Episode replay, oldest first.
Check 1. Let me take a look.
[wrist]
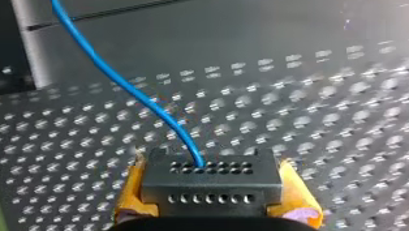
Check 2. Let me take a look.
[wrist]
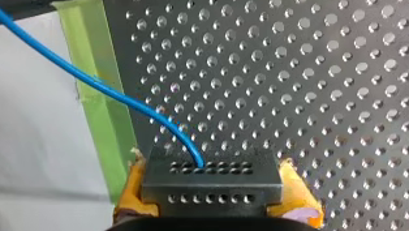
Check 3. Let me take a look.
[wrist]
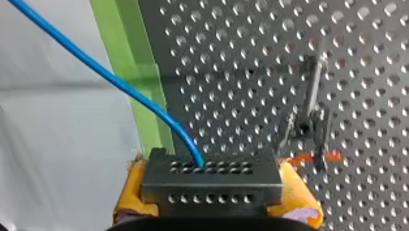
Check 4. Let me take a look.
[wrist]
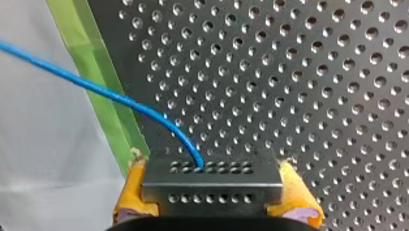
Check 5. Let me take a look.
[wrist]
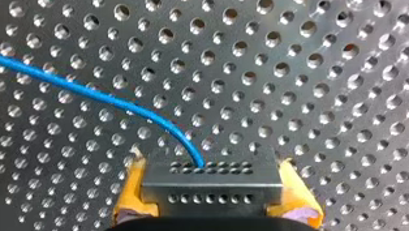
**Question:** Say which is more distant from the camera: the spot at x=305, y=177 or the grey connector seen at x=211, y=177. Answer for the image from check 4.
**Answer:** the spot at x=305, y=177

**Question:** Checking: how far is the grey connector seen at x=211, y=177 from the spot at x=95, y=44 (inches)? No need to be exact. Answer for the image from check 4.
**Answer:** 11 inches

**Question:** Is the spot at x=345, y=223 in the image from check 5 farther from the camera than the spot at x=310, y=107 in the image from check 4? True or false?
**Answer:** false

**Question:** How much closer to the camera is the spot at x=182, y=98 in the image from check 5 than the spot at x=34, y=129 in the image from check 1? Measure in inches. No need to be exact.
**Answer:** 4 inches

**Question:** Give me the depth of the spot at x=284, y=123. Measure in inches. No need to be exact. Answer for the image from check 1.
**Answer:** 11 inches

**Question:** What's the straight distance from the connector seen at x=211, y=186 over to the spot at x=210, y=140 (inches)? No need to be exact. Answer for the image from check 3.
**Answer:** 12 inches

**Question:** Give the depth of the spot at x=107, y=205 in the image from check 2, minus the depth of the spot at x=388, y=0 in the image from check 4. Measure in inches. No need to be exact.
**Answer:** 6 inches

